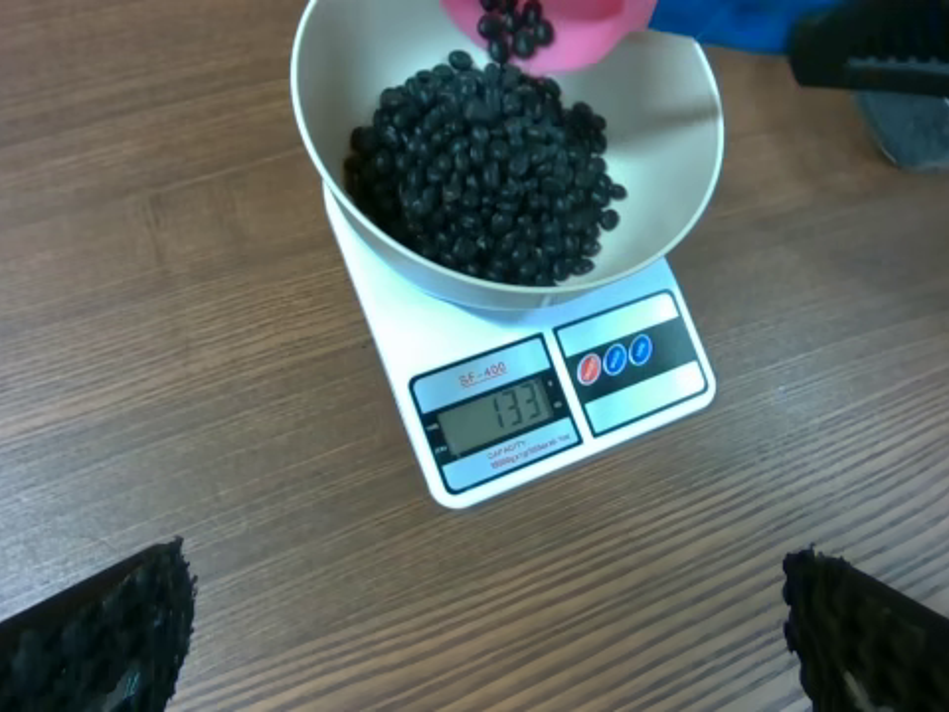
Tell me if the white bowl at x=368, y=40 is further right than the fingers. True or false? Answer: False
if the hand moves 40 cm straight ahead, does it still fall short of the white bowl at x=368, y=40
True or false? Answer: False
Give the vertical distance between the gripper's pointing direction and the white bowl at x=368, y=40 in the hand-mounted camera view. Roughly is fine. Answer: Target offset 7 cm up.
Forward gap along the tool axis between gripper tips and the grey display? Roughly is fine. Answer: 18 cm more.
